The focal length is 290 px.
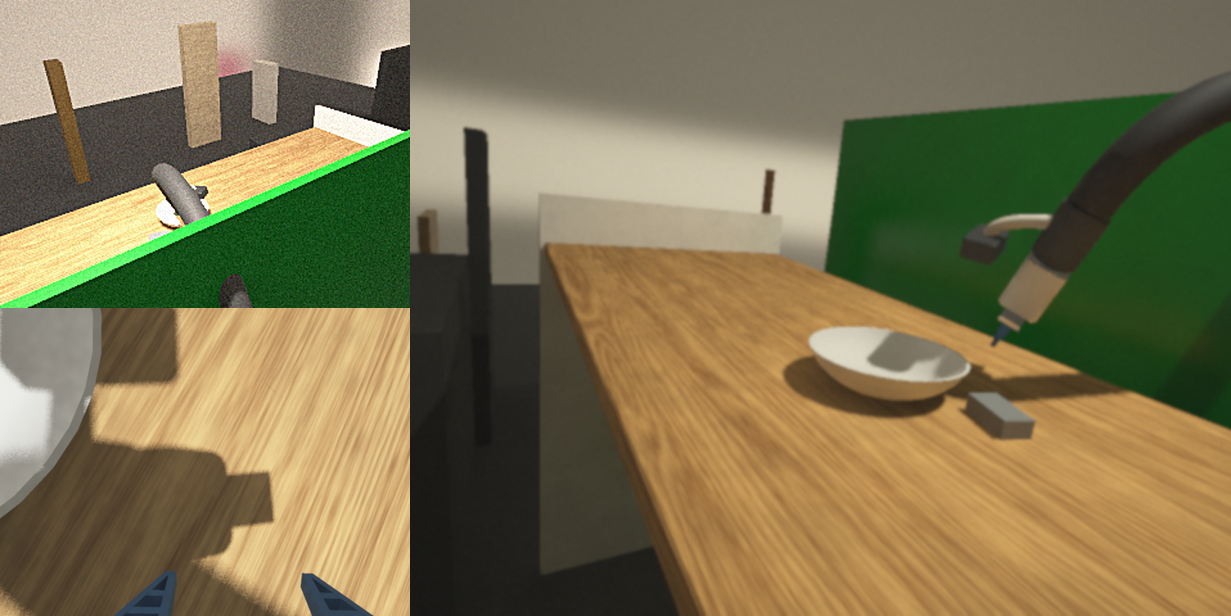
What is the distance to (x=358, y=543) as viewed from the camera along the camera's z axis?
170mm

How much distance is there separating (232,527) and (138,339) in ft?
0.36

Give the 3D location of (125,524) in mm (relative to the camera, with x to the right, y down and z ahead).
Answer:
(-38, 30, 141)

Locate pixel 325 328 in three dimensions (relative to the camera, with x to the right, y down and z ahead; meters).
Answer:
(0.074, -0.082, 0.180)

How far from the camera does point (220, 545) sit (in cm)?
15.1

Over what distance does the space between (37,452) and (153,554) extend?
7.0 cm

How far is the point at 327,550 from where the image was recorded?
165mm

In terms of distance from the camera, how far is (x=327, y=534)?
0.17 m

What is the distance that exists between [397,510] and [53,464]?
190mm

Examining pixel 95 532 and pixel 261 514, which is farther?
pixel 261 514

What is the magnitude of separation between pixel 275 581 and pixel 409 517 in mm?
98

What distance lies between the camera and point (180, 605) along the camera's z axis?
14.3 centimetres

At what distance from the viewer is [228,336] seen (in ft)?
0.54

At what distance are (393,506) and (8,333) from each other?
0.746 feet

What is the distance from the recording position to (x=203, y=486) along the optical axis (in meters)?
0.15

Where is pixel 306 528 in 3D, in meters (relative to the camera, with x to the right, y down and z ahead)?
(0.057, 0.037, 0.163)

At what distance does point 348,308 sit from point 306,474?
111 millimetres

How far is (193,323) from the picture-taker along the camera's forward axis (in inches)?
6.29

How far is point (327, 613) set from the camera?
3.13 inches
